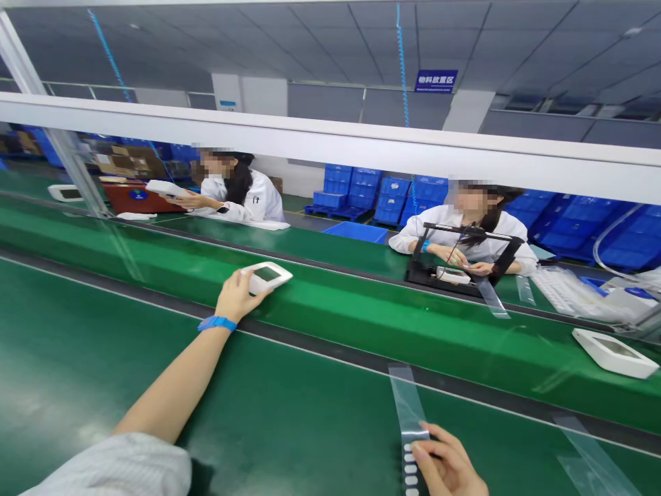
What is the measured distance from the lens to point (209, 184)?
1211mm

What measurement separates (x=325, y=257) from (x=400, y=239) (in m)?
0.40

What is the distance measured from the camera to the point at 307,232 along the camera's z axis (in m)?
1.10

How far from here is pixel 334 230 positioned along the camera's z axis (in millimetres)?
1783

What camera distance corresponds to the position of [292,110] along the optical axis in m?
4.15

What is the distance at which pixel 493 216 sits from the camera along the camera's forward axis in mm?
710

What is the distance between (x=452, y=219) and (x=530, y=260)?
0.39 meters

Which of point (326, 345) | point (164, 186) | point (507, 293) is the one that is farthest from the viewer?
point (164, 186)

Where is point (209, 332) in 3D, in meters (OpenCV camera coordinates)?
(-0.218, 0.204, 0.423)

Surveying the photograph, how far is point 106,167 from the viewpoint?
5.24 meters

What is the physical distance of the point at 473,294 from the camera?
621 mm

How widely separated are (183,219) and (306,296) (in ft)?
3.45

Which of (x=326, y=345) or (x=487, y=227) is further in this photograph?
(x=487, y=227)

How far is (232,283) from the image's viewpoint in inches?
20.68

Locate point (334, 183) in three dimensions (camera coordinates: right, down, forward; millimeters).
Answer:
(104, -1632, 4143)

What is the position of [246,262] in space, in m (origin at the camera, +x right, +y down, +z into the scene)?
(-0.400, 0.092, 1.116)

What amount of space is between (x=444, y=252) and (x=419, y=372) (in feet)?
1.81

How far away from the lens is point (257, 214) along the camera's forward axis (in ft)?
3.88

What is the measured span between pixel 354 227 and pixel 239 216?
92.6cm

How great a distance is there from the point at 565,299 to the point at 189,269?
1.61 metres

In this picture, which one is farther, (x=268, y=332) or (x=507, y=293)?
(x=507, y=293)

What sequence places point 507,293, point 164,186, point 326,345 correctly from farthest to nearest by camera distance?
1. point 164,186
2. point 507,293
3. point 326,345

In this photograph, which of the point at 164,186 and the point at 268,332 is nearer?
the point at 268,332
